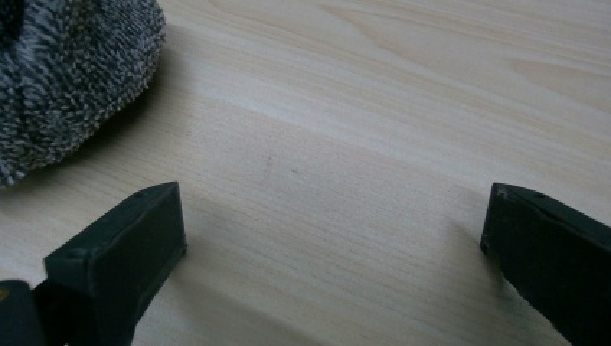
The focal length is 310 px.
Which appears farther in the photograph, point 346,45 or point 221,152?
point 346,45

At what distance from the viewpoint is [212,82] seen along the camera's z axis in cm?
12.8

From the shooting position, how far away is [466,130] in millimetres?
117

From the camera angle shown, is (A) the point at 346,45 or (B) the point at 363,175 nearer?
(B) the point at 363,175

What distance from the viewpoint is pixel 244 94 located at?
0.125 metres

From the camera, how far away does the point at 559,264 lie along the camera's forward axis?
6.4cm

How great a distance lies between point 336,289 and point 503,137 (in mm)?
83

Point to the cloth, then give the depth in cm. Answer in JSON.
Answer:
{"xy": [68, 80], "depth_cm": 9.0}

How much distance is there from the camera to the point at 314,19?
14.6 centimetres

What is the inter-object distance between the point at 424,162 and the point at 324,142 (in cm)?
3.6

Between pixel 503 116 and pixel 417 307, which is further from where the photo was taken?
pixel 503 116

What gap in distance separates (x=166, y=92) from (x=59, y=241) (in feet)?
0.211

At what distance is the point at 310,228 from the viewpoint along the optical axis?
0.328 feet

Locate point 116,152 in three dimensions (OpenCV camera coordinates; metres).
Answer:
(-0.069, -0.007, 0.113)

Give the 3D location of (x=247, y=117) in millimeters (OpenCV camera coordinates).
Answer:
(-22, -21, 120)

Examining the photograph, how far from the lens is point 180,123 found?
0.119m

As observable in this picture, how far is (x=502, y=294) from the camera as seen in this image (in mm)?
91
